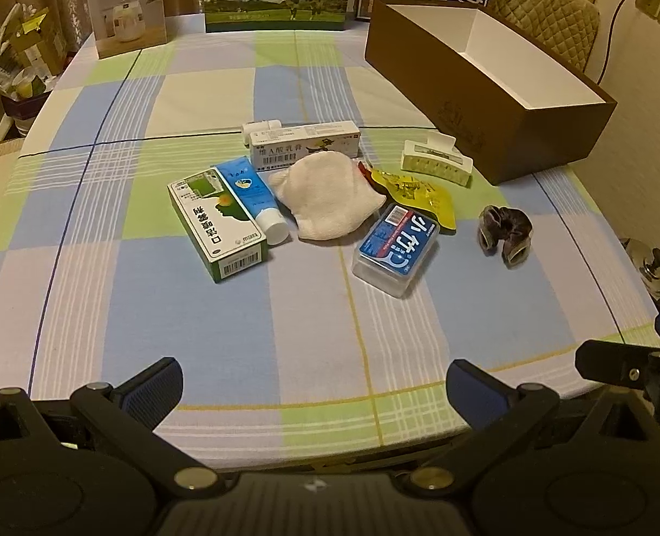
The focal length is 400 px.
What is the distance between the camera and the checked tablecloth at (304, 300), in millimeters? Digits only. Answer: 352
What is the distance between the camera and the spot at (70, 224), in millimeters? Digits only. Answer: 370
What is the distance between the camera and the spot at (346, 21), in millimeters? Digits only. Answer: 716
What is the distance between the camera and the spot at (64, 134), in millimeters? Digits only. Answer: 452
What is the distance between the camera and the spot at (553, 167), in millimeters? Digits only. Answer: 501
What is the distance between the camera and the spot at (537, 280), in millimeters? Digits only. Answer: 389
